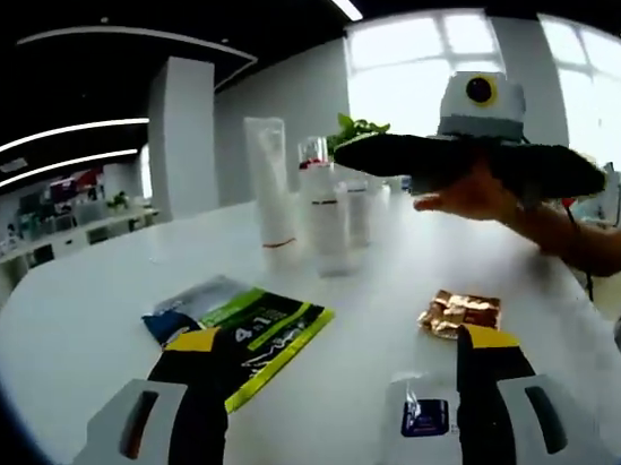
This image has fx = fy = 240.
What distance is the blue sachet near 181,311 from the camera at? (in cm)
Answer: 18.0 cm
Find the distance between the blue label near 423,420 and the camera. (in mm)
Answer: 77 mm
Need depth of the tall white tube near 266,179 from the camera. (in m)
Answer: 0.267 m
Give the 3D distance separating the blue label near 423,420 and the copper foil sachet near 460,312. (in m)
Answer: 0.098 m
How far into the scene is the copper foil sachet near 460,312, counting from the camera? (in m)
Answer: 0.156 m
